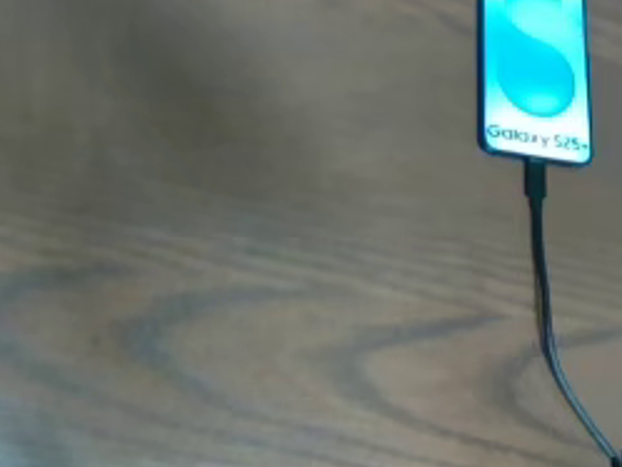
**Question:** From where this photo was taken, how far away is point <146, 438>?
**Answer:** The camera is 41.1 cm from point <146, 438>.

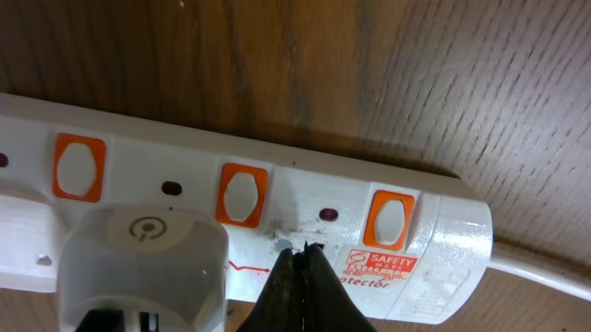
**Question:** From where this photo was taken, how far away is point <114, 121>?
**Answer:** The camera is 11.0 cm from point <114, 121>.

